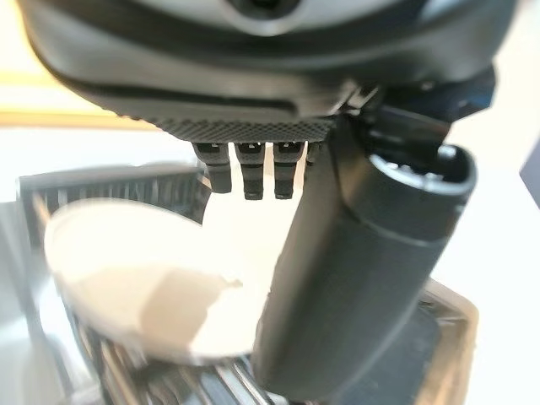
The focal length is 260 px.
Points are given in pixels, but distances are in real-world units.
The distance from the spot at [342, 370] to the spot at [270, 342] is 1.0 inches.
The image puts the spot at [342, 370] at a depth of 3.2 inches.
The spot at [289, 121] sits 2.7 inches from the camera.
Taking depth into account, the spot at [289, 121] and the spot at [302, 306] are 2.0 inches apart.
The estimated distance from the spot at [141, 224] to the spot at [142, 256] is 1.7 inches.
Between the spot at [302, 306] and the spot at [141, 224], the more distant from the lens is the spot at [141, 224].
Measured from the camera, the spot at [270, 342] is 3.4 inches away.
